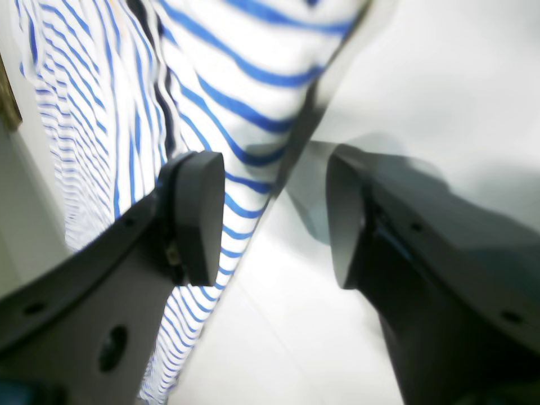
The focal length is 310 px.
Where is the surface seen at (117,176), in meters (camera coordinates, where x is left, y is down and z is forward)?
(0.138, -0.023, 0.280)

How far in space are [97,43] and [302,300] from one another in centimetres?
23.0

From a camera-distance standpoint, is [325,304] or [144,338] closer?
[144,338]

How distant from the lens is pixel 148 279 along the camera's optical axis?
7.8cm

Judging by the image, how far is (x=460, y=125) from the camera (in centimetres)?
8.6

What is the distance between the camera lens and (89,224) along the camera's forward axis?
441 millimetres

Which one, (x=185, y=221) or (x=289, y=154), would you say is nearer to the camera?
(x=185, y=221)

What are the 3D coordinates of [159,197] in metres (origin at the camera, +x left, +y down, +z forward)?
(0.030, -0.001, 0.083)

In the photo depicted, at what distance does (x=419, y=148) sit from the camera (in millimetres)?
96

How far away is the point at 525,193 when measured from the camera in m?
0.080

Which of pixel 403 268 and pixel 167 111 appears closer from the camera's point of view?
pixel 403 268

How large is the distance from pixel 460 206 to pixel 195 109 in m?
0.125

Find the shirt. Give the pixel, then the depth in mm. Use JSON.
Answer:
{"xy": [225, 68], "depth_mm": 130}

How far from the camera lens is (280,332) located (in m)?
0.180

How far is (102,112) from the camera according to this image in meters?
0.261

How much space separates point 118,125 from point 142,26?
0.306ft

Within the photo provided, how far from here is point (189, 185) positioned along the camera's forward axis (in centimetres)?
8.5

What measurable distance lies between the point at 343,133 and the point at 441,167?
0.116 feet
